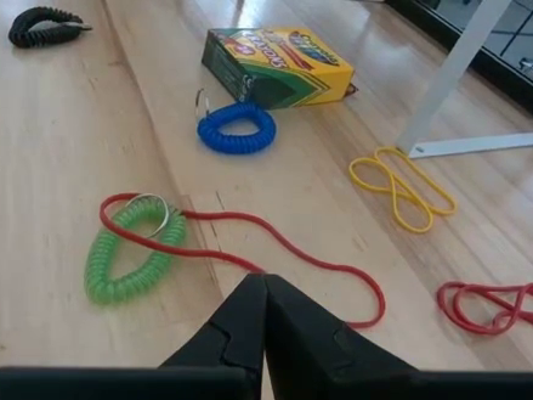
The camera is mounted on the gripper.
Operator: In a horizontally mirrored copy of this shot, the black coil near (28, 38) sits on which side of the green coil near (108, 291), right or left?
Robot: Right.
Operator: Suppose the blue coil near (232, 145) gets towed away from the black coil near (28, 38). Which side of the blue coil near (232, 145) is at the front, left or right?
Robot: Right.
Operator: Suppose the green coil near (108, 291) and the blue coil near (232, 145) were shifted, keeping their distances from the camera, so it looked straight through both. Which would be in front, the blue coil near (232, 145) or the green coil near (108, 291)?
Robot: The green coil.
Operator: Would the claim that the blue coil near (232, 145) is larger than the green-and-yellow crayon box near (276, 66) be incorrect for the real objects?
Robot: Yes.
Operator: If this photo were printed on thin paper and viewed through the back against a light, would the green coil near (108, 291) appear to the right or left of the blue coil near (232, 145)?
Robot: Right.
